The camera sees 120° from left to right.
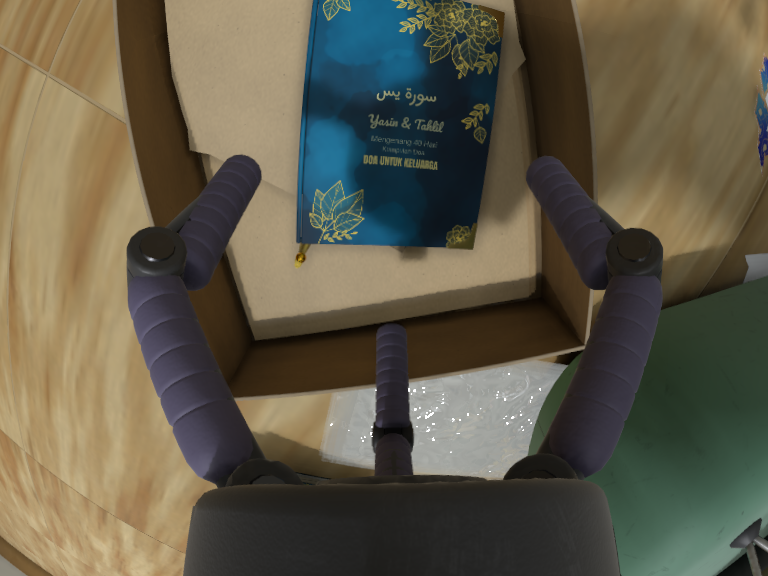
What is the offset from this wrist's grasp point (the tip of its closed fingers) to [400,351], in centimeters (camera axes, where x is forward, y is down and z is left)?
(2.7, 4.6, -0.4)

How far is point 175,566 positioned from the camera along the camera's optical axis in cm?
47.6

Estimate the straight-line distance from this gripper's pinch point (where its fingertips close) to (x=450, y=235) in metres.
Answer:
0.10

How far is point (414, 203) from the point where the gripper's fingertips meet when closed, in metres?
0.08

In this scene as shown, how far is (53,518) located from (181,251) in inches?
38.33

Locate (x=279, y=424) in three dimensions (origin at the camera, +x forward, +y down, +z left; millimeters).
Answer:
(305, 123, 94)

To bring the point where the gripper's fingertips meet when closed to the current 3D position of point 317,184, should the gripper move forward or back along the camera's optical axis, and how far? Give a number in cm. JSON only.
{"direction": "forward", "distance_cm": 6.0}

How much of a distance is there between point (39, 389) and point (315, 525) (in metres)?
0.51

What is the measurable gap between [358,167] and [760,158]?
1.285 feet

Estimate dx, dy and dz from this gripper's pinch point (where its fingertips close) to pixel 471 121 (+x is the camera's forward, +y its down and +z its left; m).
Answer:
(0.061, -0.076, -0.046)

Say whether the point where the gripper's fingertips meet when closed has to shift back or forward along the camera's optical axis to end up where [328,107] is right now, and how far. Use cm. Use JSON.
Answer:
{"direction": "forward", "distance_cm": 4.4}

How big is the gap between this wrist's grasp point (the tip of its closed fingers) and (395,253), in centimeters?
10.9

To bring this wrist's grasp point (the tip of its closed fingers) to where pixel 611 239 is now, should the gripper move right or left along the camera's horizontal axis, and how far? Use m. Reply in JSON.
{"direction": "right", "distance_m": 0.048}

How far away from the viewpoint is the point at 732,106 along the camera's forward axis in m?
0.19

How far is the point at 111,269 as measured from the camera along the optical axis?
24.3 centimetres

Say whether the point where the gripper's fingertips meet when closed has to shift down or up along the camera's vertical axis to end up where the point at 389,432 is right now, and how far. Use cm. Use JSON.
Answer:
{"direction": "down", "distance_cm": 7.5}

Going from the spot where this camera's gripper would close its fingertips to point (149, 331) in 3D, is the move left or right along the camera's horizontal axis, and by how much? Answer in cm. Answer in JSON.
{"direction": "left", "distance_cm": 4.8}

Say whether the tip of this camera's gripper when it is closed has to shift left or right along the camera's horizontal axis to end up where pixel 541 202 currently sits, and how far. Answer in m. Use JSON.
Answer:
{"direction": "right", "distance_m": 0.043}

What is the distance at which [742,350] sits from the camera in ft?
0.55

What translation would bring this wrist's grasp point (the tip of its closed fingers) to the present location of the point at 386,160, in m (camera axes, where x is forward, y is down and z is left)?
(0.062, -0.051, 0.002)
